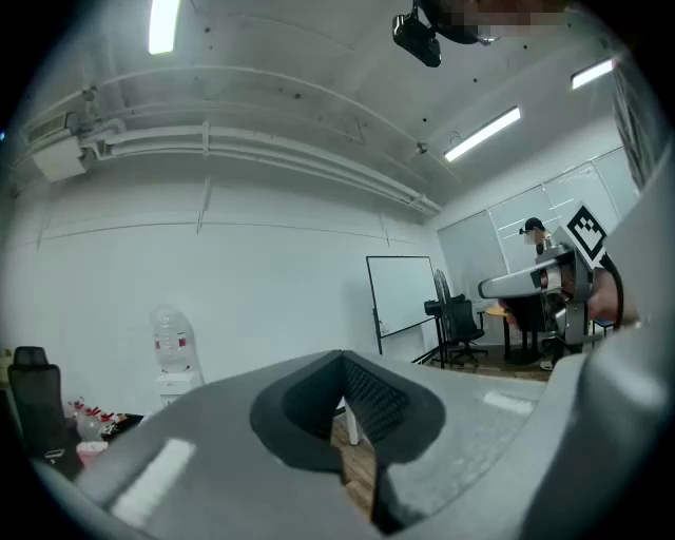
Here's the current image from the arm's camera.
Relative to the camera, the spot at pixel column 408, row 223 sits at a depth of 2.91 m.
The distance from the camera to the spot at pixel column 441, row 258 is 2.79 m.
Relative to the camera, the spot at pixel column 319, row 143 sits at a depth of 1.97 m.
